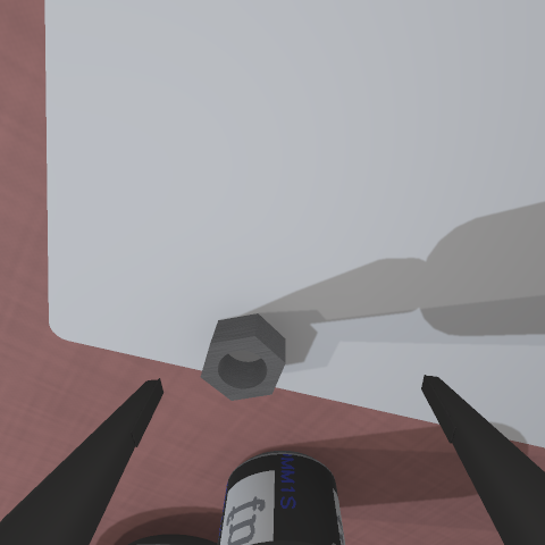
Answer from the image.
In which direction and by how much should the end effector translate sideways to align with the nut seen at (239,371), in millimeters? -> left 24 mm
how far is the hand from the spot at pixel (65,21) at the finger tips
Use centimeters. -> approx. 13.8 cm
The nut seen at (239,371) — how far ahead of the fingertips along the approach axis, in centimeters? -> approx. 2.3 cm
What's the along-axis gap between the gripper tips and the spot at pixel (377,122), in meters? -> approx. 0.031 m
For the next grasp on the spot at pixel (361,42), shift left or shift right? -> right
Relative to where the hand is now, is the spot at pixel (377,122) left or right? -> right
